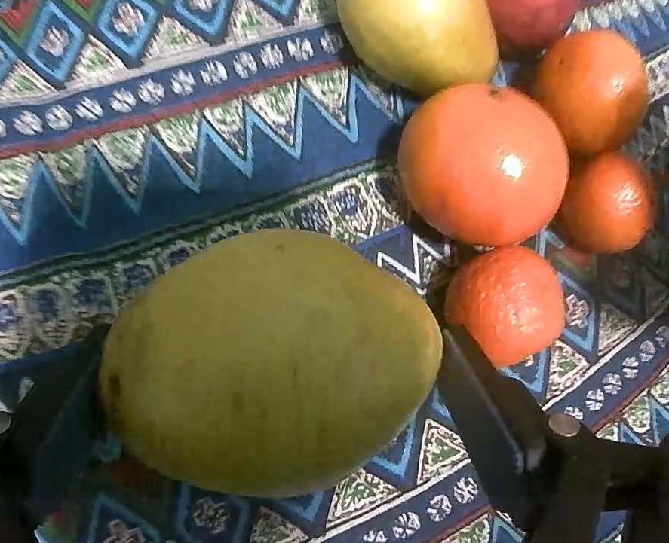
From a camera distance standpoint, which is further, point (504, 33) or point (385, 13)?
point (504, 33)

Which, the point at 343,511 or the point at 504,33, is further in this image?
the point at 504,33

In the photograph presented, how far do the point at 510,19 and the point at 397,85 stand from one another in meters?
0.07

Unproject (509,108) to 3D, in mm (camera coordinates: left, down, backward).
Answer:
(-65, -56, -151)

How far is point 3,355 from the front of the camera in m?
0.13

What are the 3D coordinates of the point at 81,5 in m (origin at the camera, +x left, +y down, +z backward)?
(0.115, -0.120, -0.163)

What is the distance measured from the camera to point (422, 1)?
15.4cm

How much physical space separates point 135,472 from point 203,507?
0.03m

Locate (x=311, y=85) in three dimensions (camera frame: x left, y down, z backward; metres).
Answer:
(0.009, -0.083, -0.195)

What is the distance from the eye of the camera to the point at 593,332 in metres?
0.20

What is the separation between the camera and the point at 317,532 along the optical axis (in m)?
0.16

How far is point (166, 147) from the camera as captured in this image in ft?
0.57

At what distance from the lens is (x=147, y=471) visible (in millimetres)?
142

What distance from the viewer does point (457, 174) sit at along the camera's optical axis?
15.0cm

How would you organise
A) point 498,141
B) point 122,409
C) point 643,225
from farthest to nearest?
1. point 643,225
2. point 498,141
3. point 122,409

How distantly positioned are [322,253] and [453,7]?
0.13 meters

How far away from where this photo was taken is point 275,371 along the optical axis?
0.07 meters

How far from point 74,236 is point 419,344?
0.430 feet

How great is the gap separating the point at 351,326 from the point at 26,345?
12.3 centimetres

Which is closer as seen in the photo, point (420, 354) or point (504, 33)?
point (420, 354)

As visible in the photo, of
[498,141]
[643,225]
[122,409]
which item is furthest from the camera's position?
[643,225]

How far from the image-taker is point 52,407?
0.232 feet

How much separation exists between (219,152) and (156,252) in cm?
4.9
